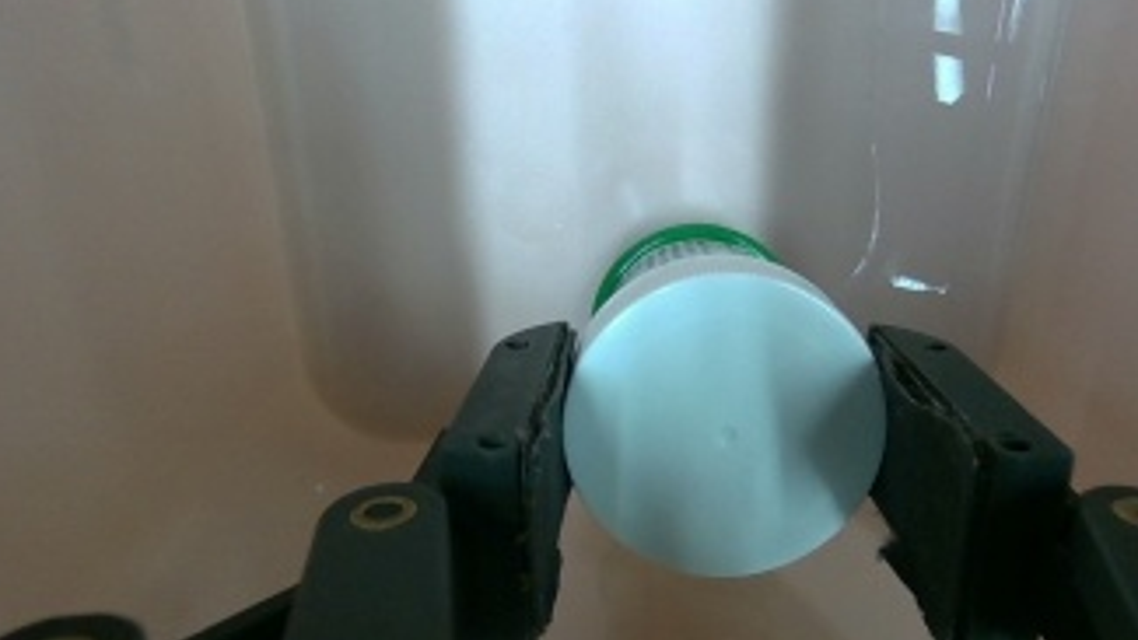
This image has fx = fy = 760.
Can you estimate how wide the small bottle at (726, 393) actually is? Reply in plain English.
The small bottle at (726, 393): about 3.8 cm.

